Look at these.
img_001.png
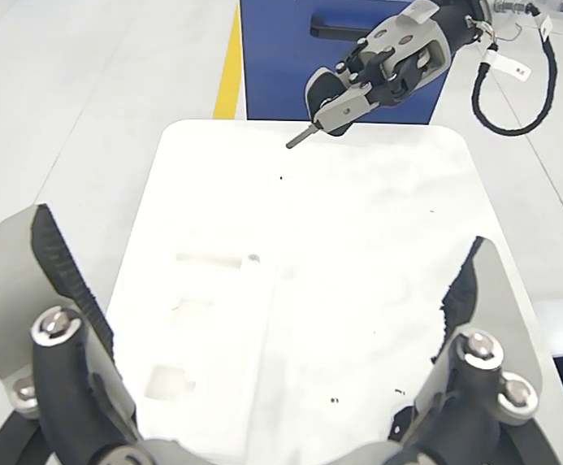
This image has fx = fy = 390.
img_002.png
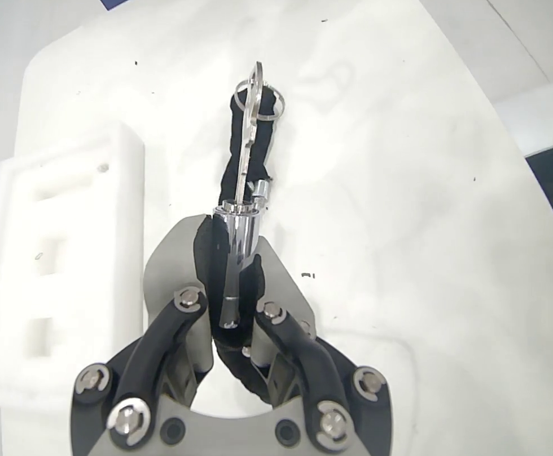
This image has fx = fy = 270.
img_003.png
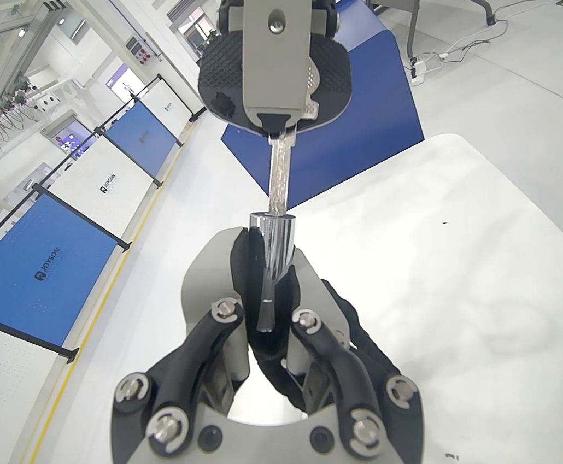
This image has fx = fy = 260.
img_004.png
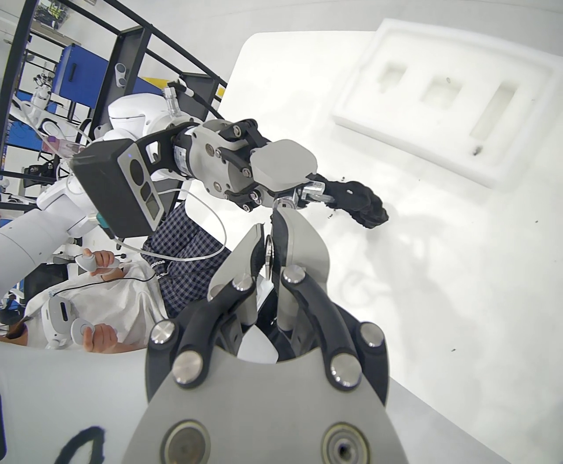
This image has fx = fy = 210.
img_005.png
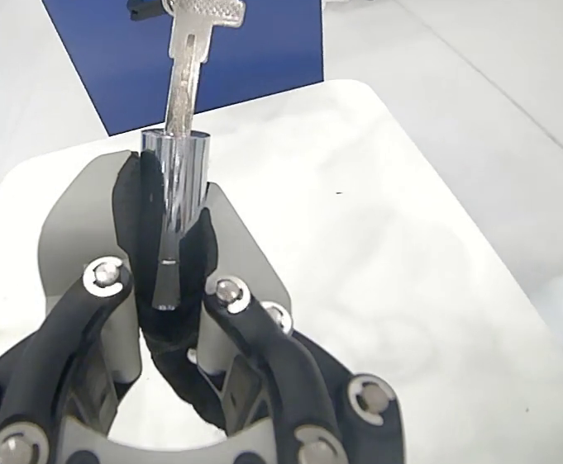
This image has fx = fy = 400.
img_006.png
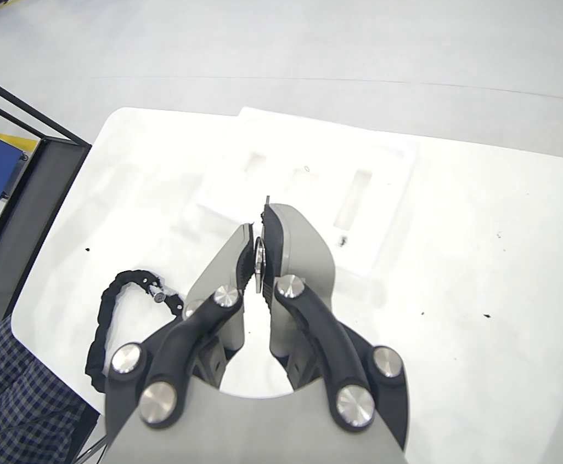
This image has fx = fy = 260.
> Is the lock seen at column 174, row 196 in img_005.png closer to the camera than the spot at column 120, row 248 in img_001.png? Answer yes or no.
yes
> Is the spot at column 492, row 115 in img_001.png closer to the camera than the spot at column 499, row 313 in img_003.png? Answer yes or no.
no
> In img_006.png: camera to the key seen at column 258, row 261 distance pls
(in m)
0.115 meters
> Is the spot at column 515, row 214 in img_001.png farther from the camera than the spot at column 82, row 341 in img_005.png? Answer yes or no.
yes
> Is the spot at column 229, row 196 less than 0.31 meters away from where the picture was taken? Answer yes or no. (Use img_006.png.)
no
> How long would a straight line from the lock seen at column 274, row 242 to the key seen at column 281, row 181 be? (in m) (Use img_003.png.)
0.026 meters
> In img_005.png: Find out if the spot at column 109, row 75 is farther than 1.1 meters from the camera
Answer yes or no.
no
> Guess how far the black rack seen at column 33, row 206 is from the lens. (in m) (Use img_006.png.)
0.942 meters
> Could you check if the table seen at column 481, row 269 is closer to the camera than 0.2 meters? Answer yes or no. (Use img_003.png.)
no
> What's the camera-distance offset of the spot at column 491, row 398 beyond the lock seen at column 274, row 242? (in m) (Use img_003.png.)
0.146 meters
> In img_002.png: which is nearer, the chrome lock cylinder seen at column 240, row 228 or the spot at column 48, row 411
the chrome lock cylinder seen at column 240, row 228
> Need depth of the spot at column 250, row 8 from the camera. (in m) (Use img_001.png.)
0.690 meters
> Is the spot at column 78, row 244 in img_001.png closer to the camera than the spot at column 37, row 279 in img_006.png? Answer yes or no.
no
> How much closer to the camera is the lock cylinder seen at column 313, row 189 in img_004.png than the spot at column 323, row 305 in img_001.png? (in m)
0.385 meters
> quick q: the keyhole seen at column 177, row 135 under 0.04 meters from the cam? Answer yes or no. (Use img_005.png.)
no
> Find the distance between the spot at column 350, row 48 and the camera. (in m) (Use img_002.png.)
0.324 meters
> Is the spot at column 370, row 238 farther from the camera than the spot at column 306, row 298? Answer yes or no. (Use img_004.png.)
yes
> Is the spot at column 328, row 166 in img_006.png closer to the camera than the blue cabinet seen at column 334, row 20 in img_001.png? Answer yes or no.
yes
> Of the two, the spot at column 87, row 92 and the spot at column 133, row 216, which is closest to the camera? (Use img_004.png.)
the spot at column 133, row 216
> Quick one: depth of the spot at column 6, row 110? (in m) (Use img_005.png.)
1.829 meters
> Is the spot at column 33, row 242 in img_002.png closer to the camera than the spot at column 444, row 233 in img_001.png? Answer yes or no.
yes
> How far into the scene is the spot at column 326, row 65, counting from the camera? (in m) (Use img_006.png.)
1.218 meters
